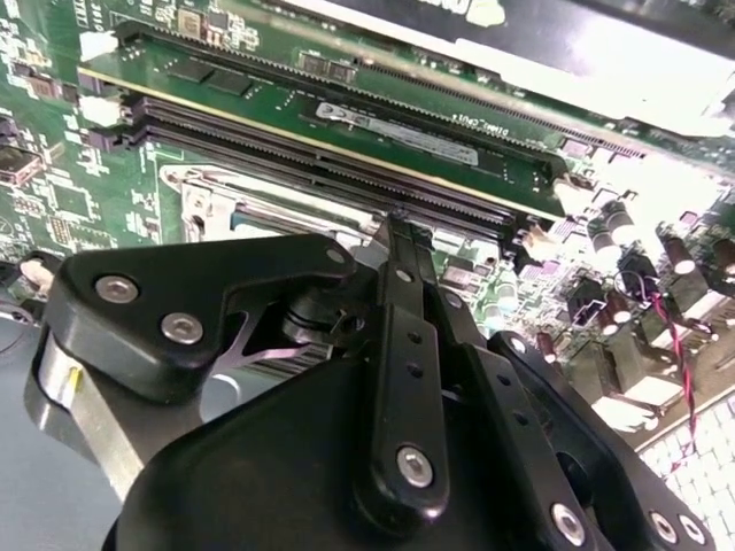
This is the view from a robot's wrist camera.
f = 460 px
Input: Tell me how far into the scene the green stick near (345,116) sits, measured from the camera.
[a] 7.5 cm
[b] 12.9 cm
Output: b
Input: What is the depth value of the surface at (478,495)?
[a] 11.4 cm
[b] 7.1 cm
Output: b
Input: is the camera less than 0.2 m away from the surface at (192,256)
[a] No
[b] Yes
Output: b
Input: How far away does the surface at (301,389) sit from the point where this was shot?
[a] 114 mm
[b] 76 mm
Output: b
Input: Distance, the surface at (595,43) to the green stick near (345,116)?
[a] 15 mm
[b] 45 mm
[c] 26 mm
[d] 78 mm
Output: d
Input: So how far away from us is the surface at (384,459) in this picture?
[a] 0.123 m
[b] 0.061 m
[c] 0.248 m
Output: b
